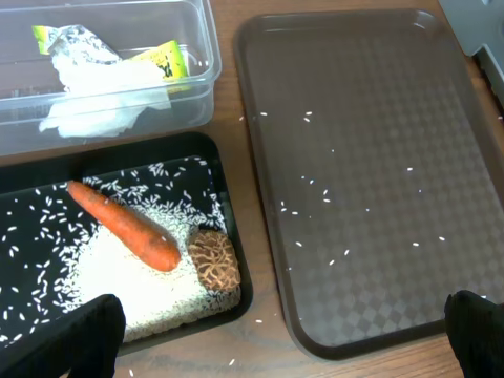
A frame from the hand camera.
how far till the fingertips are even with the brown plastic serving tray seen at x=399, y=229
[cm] The brown plastic serving tray seen at x=399, y=229: 25.1 centimeters.
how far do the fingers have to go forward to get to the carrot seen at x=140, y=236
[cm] 18.8 centimeters along the approach axis.
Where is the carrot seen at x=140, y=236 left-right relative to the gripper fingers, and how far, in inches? Best guess: 5.2 inches to the left.
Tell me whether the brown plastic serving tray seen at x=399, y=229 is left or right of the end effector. Right, no doubt.
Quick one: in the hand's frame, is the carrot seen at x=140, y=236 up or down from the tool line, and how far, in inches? The up/down move of the end effector in its own frame that lines it up with the carrot seen at x=140, y=236 is 4.0 inches down.
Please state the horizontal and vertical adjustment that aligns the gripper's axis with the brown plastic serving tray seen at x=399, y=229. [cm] The alignment correction needed for the brown plastic serving tray seen at x=399, y=229 in gripper coordinates is 12.7 centimeters to the right and 13.5 centimeters down.
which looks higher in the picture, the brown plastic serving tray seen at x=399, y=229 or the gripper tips The brown plastic serving tray seen at x=399, y=229 is higher in the picture.
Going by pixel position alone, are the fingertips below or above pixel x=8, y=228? In the picture, the fingertips are below pixel x=8, y=228.
